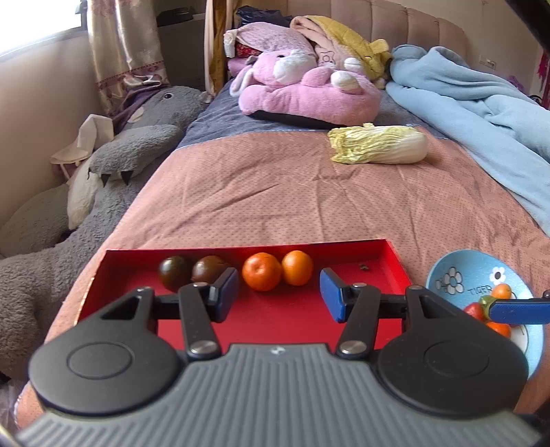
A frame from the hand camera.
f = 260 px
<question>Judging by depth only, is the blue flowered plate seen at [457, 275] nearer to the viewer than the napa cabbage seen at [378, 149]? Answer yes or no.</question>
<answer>yes</answer>
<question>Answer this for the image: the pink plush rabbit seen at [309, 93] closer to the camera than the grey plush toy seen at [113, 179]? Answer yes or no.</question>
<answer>yes</answer>
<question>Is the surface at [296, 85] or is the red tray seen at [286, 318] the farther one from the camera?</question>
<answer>the surface at [296, 85]</answer>
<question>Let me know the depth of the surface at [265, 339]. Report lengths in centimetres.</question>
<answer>21.5 centimetres</answer>
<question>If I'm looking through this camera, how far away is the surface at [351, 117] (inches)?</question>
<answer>20.7 inches</answer>
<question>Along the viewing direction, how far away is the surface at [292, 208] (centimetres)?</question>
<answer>36.4 centimetres</answer>
